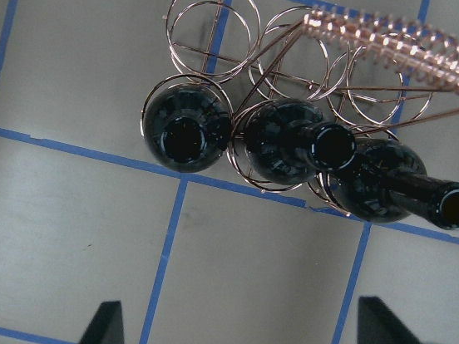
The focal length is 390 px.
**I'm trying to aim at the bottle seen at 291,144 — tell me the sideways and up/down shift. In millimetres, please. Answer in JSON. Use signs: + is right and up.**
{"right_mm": 47, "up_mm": 60}

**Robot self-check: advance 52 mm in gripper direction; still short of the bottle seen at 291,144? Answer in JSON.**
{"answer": true}

